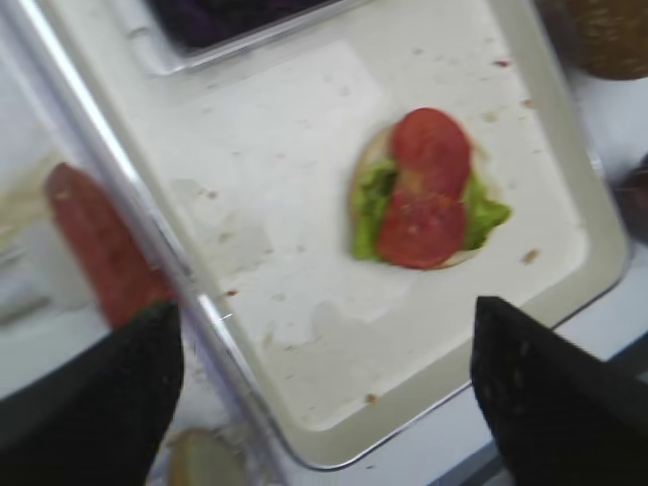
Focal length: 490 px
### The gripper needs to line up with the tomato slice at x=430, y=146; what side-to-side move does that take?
Right: 0.058 metres.

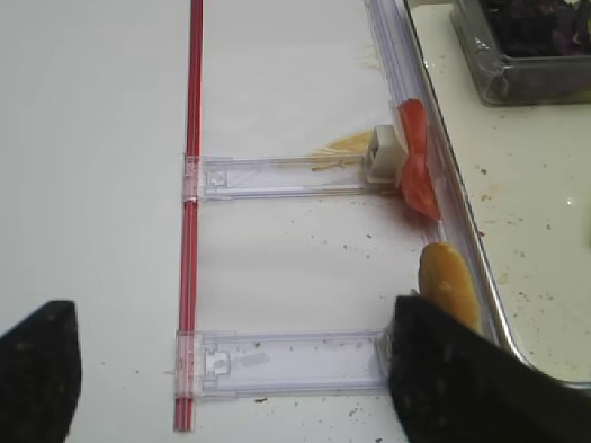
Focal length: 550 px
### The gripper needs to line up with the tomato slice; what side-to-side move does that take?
Right: 0.121 metres.

